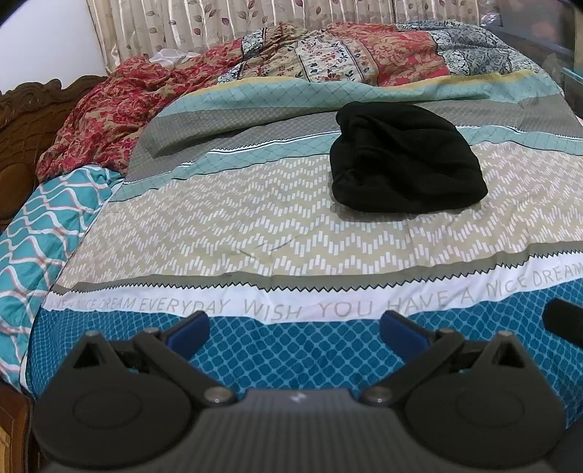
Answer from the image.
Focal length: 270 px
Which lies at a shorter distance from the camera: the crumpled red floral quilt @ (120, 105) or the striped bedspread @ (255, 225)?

That's the striped bedspread.

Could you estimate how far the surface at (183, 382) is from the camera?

6.4cm.

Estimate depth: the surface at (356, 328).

It's about 25.1cm away.

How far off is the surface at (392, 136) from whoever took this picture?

Depth: 32.7cm.

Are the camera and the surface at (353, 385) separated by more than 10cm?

yes

